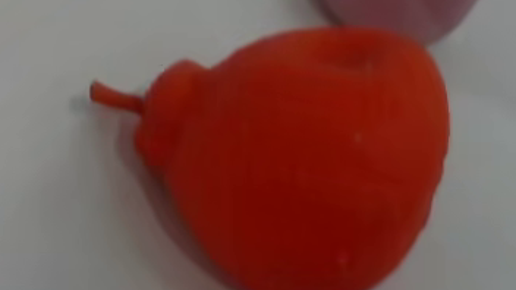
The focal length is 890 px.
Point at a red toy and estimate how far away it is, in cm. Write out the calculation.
Position in the image: (298, 153)
Opposite edges: (174, 204), (448, 131)
Span in the image = sqrt((448 - 174)^2 + (204 - 131)^2) = 284 px
Real span ≈ 7.6 cm
Distance = focal length * real span / span in the image = 890 * 7.6 / 284 = 23.8 cm
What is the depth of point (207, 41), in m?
0.316
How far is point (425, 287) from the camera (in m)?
0.288
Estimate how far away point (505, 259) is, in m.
0.303
